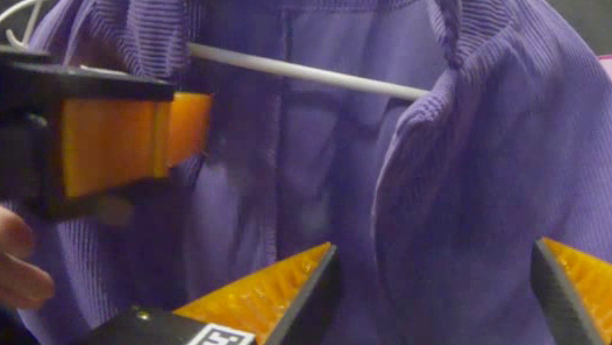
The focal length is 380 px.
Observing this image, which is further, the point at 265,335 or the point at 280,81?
the point at 280,81

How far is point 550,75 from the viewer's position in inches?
5.49

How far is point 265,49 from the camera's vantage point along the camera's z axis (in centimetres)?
18.2

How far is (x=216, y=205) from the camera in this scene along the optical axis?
0.20 meters

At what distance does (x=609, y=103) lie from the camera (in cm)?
14.8

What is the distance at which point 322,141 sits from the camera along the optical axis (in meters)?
0.18

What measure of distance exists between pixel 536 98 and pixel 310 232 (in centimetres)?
13.4

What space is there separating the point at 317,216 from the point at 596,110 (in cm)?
16.1

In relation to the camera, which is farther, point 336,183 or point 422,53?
point 336,183

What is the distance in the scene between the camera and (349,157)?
0.603 feet

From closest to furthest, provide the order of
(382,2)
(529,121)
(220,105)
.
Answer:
(529,121), (382,2), (220,105)

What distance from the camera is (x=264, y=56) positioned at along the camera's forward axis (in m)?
0.18

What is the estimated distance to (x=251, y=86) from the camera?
0.19 meters

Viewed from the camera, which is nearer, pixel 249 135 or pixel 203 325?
pixel 203 325

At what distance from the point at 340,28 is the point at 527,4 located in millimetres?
99

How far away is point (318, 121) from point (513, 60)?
100 mm

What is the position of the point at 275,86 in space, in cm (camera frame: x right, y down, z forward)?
(-1.7, -4.8, 18.4)

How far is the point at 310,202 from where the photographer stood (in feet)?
0.62

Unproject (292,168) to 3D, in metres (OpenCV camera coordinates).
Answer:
(-0.007, -0.002, 0.189)

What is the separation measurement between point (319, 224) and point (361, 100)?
0.07 m

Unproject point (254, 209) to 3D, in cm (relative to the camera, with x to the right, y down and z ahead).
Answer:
(-2.7, 2.2, 19.2)

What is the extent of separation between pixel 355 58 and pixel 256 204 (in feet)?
0.32

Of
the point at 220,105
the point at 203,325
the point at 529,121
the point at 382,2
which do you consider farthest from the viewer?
the point at 220,105
